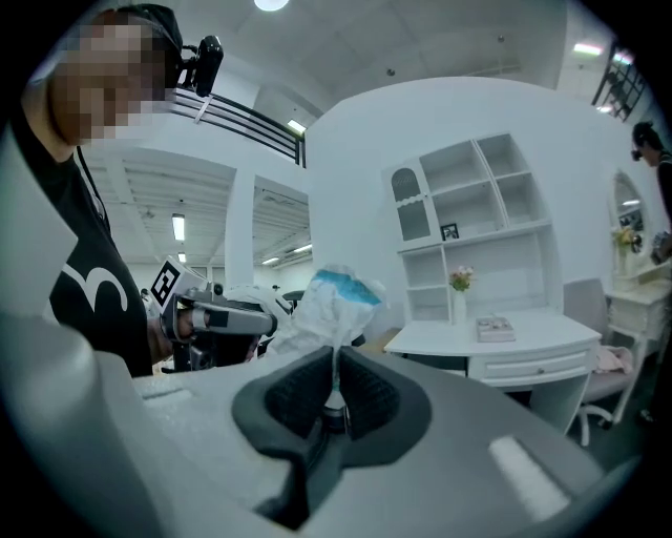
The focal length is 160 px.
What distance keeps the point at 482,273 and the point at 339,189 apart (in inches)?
65.31

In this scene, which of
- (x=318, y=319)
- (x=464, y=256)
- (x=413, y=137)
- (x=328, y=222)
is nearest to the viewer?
(x=318, y=319)

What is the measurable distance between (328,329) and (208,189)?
9.099 feet

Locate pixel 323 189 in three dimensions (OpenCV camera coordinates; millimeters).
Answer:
(-168, -1029, 1966)

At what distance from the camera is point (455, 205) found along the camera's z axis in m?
1.005

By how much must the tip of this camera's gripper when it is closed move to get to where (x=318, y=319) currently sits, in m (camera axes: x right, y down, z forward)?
(-0.007, -0.013, 0.010)

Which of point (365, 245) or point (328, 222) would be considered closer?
point (365, 245)

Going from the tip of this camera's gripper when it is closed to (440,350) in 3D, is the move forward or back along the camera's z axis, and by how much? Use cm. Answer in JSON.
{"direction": "forward", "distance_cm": 47.0}

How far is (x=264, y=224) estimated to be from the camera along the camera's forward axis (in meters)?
3.295

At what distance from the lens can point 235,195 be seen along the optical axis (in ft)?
4.511

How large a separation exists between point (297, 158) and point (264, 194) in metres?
0.971

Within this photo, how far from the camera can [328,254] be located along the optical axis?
1.863 metres

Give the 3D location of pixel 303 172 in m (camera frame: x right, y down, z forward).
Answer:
(-0.494, -1.433, 2.167)

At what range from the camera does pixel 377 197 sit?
4.786ft

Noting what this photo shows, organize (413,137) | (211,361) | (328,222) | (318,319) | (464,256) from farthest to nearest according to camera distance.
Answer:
1. (328,222)
2. (413,137)
3. (464,256)
4. (211,361)
5. (318,319)

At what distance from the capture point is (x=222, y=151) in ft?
4.143

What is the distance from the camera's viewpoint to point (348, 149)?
1.707 metres

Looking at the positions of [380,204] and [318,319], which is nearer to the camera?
[318,319]

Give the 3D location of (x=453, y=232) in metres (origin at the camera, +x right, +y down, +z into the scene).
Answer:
(0.879, -0.263, 1.028)

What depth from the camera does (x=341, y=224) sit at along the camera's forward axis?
1.749 m

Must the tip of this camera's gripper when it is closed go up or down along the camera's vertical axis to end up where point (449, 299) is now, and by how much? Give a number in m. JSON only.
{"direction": "down", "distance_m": 0.146}

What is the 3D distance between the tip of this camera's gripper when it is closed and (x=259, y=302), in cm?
66.4

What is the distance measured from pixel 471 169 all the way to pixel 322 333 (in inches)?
61.39

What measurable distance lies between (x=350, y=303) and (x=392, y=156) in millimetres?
1753

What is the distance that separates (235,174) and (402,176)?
64.56 inches

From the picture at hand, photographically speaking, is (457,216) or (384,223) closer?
(457,216)

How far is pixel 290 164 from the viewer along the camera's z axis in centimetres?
198.3
